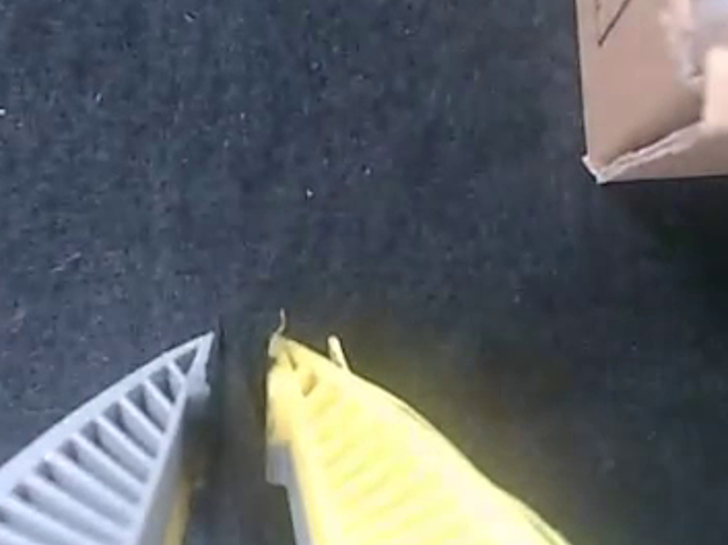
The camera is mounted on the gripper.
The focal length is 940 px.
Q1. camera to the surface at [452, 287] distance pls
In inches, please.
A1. Approximately 5.9 inches.

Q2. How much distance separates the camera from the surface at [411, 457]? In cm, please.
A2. The depth is 10.5 centimeters.

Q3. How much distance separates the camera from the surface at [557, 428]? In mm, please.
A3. Depth: 148 millimeters.

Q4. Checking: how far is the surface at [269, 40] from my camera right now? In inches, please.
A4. Roughly 6.1 inches.

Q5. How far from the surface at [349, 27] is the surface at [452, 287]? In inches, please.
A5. They're about 1.8 inches apart.

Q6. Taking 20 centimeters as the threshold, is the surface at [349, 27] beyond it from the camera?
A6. no

